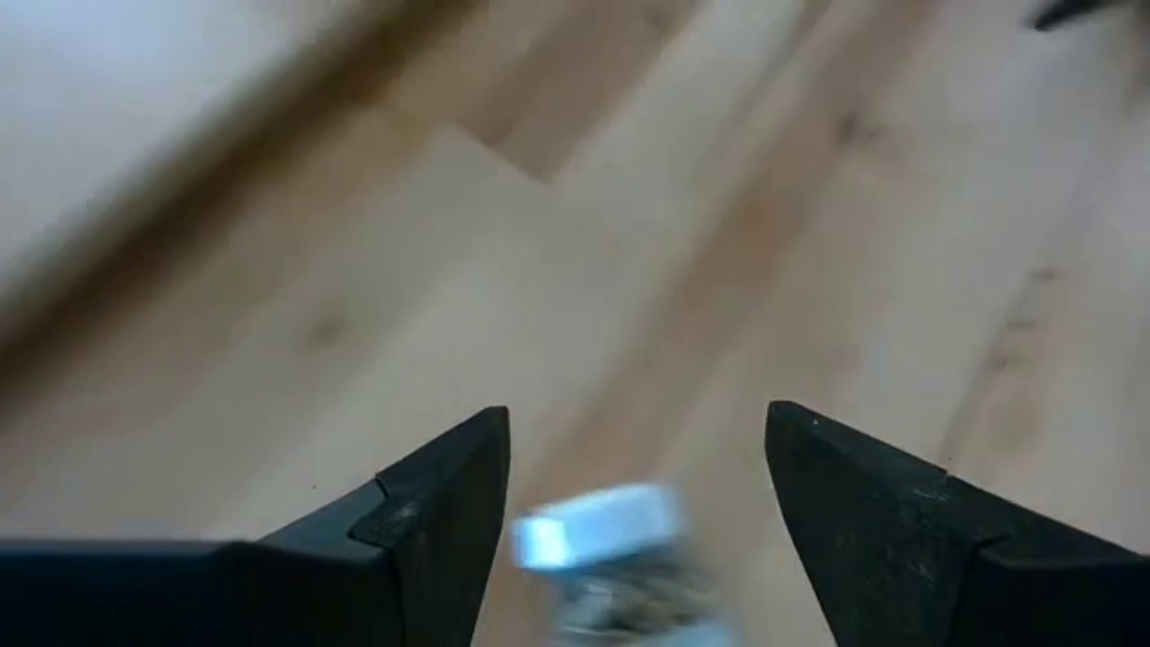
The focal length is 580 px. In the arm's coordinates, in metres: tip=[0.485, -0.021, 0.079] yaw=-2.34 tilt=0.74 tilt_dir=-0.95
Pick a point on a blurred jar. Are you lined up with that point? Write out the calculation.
Blurred jar: at (602, 549)
Where the gripper would land if lowered vertically: (571, 481)
Offset right in the image ~ 0.009 m
Offset up in the image ~ -0.019 m
Image right, in the arm's axes = (cos(yaw), sin(yaw)) = (cos(-2.34), sin(-2.34)) = (-0.696, -0.718)
Image up, in the arm's axes = (-sin(yaw), cos(yaw)) = (0.718, -0.696)
Move = offset right * image right + offset up * image up = 0.009 * (-0.696, -0.718) + (-0.019) * (0.718, -0.696) = (-0.020, 0.007) m
Target = tip + move = (0.485, -0.021) + (-0.020, 0.007) = (0.465, -0.014) m
Length of the move = sqrt((-0.020)**2 + 0.007**2) = 0.021 m
Lined up (within 0.02 m)? 0.021 >= 0.02, so no
